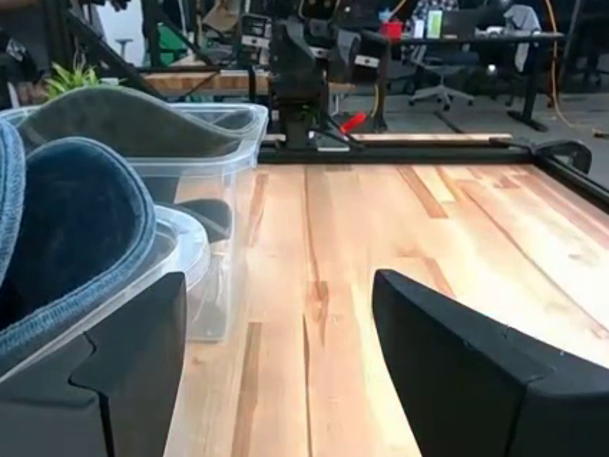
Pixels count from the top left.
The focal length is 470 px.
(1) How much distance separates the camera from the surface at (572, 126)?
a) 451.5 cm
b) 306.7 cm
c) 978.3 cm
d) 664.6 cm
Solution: a
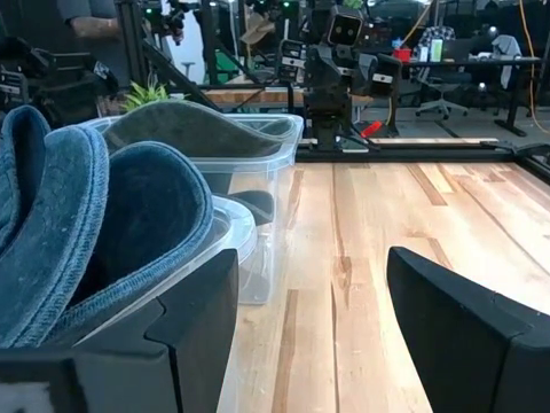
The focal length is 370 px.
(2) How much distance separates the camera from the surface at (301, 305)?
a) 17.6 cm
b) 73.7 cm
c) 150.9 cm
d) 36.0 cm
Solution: d
